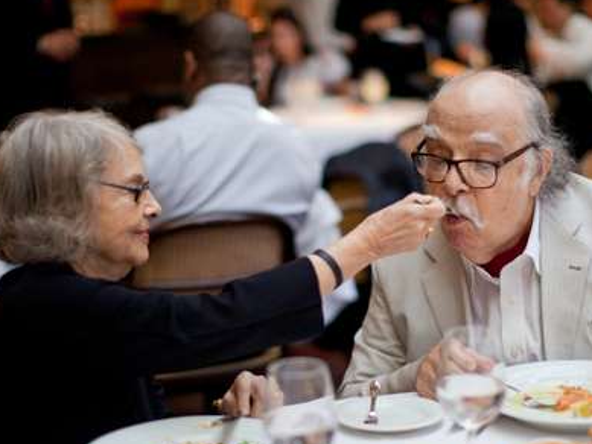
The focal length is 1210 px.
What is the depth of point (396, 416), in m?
2.07
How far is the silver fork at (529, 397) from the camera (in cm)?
207.0
